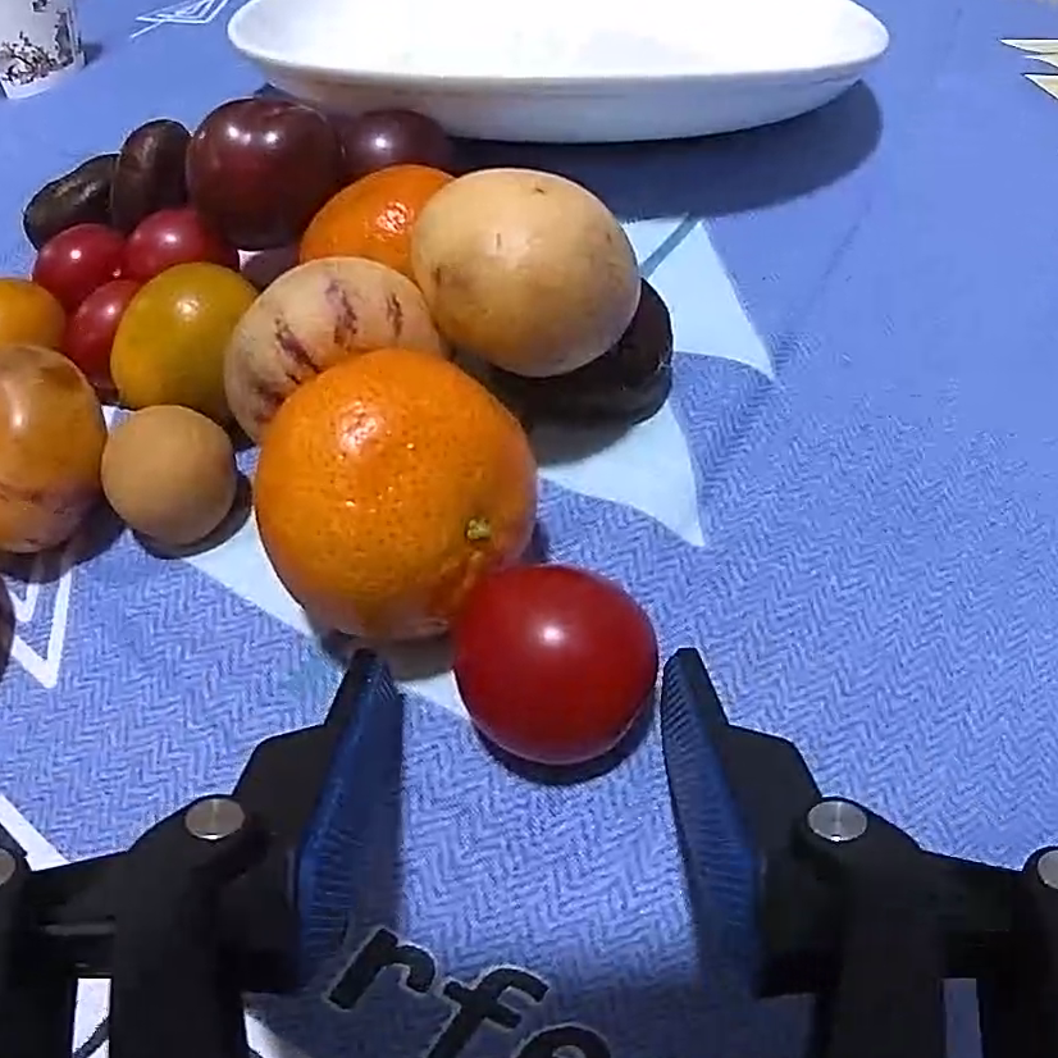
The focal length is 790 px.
(1) Suppose the wrist-camera picture is spun 180 degrees. Of the red tomato at pixel [557, 659] or the paper cup, which ends up closer to the image's bottom?
Solution: The paper cup.
(2) If the arm was aimed at the paper cup but stopped at the red tomato at pixel [557, 659], on which side of its target did it miss, right or left?
Solution: Right.
(3) Should a gripper that must stay clear of the red tomato at pixel [557, 659] avoid moving right from the paper cup, as seen by the camera?
Solution: Yes.
(4) Suppose a leash fixed at the camera lets a toy go as far as the red tomato at pixel [557, 659] at most. Could the toy get to the paper cup?
Solution: No.
